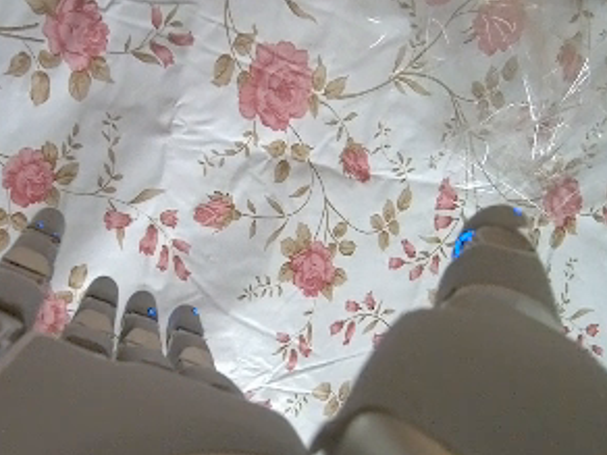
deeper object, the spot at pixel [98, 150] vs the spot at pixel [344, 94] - the spot at pixel [344, 94]
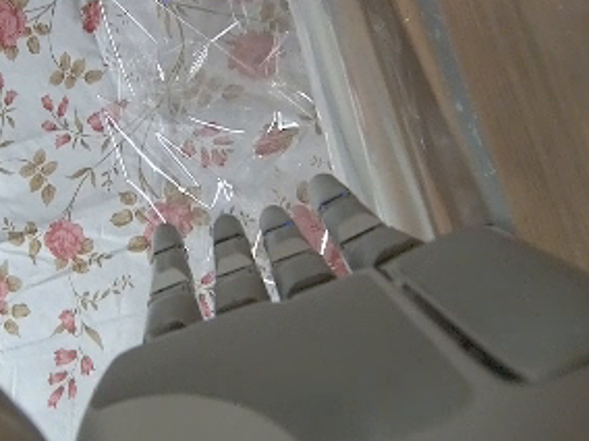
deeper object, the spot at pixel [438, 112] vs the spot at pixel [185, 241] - the spot at pixel [185, 241]
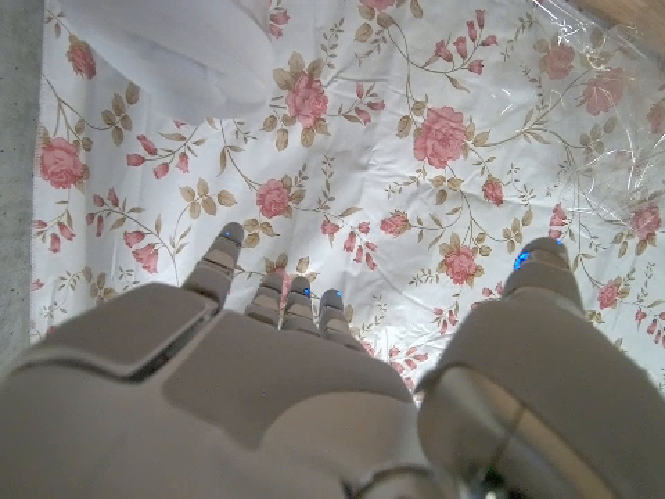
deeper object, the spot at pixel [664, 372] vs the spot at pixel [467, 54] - the spot at pixel [664, 372]
